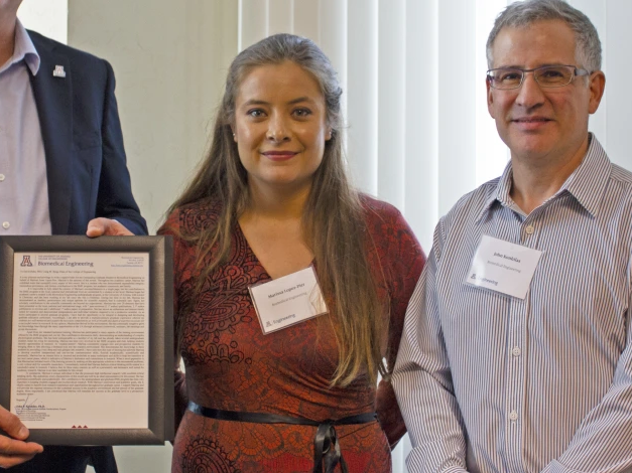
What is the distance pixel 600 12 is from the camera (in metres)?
2.66

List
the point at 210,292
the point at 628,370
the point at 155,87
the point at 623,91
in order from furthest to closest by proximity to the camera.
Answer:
the point at 155,87, the point at 623,91, the point at 210,292, the point at 628,370

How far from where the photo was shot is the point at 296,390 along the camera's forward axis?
6.18 ft

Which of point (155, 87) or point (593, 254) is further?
point (155, 87)

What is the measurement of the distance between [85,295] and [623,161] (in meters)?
1.60

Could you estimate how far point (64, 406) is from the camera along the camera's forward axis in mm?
1765

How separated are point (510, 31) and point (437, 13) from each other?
4.04ft

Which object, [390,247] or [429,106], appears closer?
[390,247]

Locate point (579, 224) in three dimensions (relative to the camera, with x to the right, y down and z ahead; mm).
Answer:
(488, -22, 1749)

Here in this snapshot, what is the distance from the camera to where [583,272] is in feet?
5.60

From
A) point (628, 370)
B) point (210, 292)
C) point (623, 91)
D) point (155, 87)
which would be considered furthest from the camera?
point (155, 87)

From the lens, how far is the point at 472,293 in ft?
5.95

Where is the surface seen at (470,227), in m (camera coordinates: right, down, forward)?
(0.31, -0.02, 1.91)

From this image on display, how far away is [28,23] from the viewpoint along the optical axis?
294 cm

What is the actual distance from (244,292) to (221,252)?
10 cm

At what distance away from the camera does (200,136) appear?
3242mm

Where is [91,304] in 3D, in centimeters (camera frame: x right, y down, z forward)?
(-44, 13, 180)

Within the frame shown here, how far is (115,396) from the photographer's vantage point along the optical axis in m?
1.79

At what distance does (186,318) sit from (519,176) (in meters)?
0.74

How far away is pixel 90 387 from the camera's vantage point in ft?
5.84

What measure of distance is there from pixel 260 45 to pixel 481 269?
2.27 ft

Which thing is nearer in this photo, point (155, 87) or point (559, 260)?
point (559, 260)

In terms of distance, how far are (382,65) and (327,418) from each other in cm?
151
